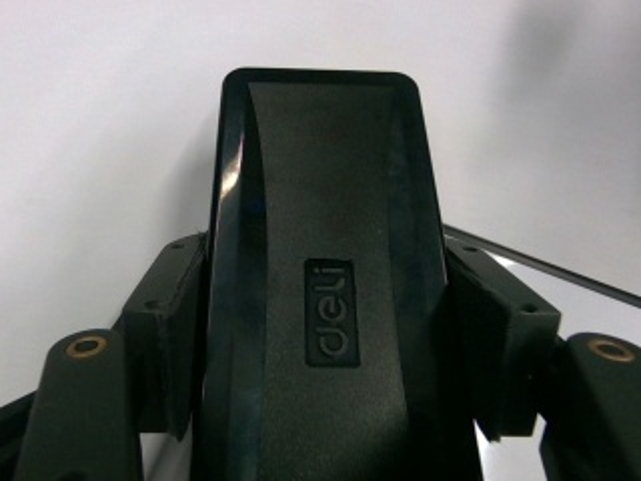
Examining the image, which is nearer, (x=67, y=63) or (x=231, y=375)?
(x=231, y=375)

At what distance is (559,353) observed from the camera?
6.8 cm

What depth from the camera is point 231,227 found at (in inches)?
3.21

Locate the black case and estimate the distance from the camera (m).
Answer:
(327, 291), 0.078 m

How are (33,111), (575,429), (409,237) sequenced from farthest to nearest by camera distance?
(33,111)
(409,237)
(575,429)

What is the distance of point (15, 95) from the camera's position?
0.143 meters

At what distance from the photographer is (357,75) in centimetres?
9.8

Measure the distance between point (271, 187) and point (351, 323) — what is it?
31 millimetres

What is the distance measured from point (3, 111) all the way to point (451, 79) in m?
0.161

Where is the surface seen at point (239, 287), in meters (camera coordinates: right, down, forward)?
(-0.015, 0.008, 0.077)

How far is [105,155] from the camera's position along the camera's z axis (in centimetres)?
13.6

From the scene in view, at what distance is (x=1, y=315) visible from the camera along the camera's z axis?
0.111 metres

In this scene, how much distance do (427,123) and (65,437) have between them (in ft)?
0.466

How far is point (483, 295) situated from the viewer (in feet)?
0.245

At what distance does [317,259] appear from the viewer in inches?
3.17

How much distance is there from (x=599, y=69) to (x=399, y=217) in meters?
0.141

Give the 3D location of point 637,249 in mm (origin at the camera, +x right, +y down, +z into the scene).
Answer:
(96, 3, 141)

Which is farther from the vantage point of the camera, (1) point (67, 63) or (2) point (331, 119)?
(1) point (67, 63)

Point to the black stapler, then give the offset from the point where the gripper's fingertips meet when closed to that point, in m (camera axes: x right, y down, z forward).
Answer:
(321, 251), offset (0.000, -0.004, -0.032)
